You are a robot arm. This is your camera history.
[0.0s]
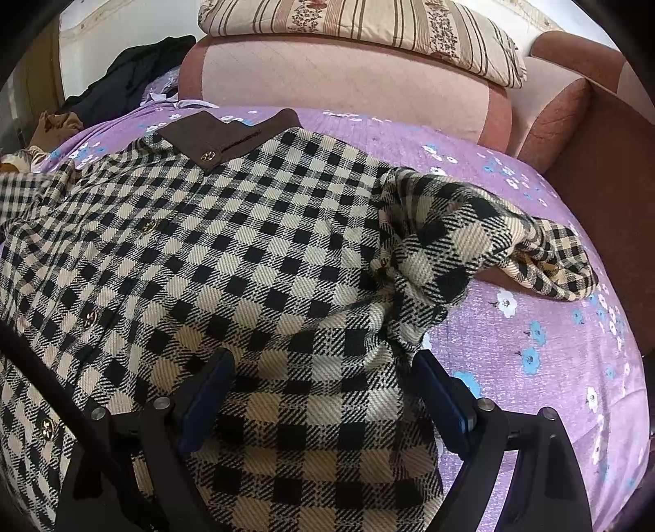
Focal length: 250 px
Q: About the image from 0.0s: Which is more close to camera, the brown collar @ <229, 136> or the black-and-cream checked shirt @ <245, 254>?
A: Closer: the black-and-cream checked shirt
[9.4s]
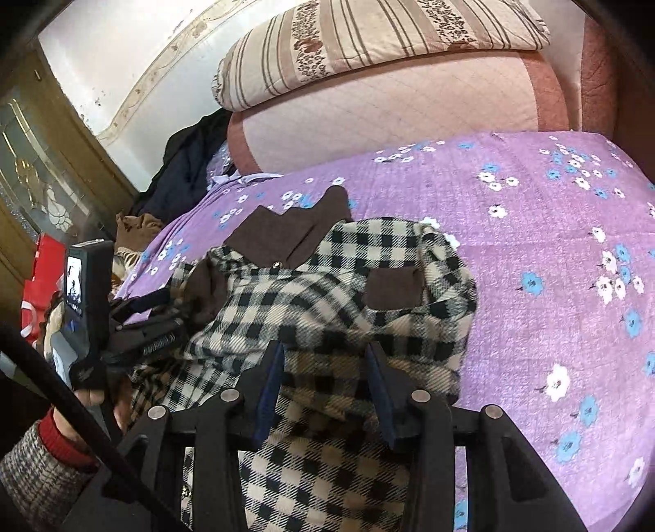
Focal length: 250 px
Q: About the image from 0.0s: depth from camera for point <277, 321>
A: I'd say 142 millimeters.
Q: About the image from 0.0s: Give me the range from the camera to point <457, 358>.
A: Maybe 139 millimeters.
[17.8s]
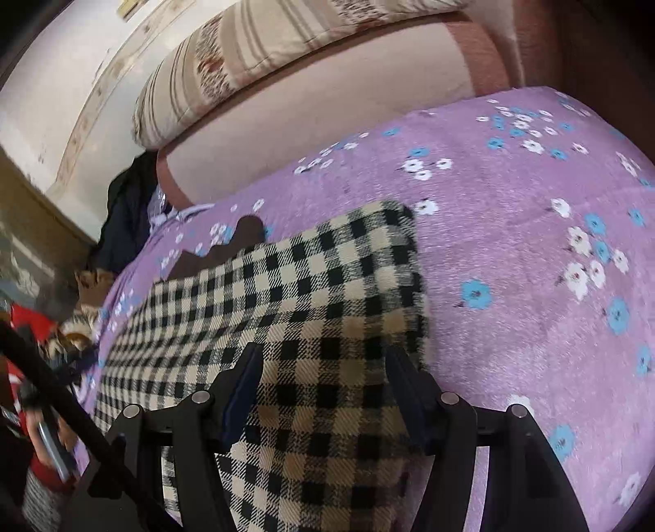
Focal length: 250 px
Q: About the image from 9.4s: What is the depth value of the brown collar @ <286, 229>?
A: Roughly 330 millimeters from the viewpoint.
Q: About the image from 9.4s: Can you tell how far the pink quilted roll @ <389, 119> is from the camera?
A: Looks like 418 millimeters.
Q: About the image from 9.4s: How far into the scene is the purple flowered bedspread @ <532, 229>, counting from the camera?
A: Its depth is about 192 millimeters.
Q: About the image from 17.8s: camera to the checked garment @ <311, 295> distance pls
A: 178 millimeters, roughly.
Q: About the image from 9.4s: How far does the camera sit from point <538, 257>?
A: Approximately 175 millimeters.
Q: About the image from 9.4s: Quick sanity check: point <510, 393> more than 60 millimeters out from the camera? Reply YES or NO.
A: YES.
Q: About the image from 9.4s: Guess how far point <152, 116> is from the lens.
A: I'd estimate 758 millimeters.
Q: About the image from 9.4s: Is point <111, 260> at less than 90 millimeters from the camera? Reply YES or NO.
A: NO.
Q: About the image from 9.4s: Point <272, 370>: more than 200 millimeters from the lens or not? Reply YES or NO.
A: NO.
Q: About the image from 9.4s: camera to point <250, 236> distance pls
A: Point <250, 236> sits about 342 millimeters away.
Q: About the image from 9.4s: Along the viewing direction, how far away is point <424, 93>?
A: Estimated at 359 millimeters.
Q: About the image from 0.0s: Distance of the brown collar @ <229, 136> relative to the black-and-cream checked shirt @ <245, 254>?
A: ~177 millimeters
